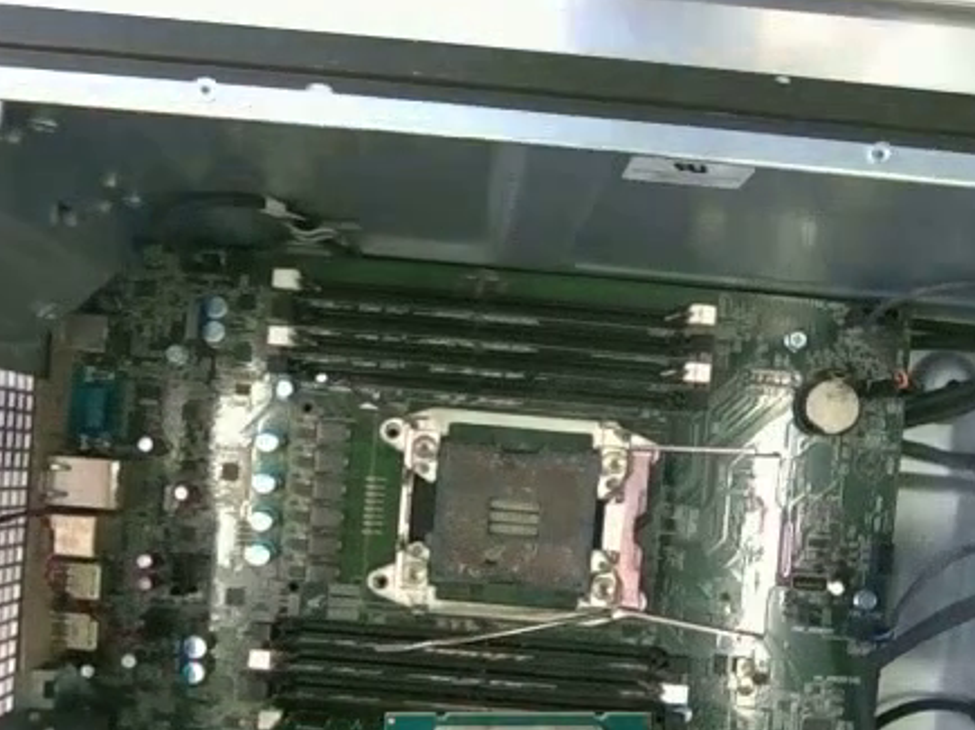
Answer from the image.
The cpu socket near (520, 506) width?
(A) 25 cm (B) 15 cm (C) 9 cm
C
